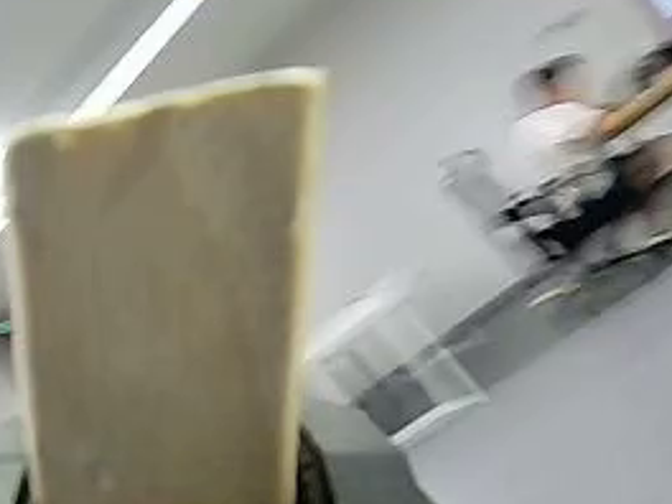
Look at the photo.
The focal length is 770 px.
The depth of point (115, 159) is 6 centimeters.
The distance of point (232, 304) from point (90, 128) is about 2 centimeters.
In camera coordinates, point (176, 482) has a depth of 7 centimeters.
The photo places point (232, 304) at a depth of 7 centimeters.
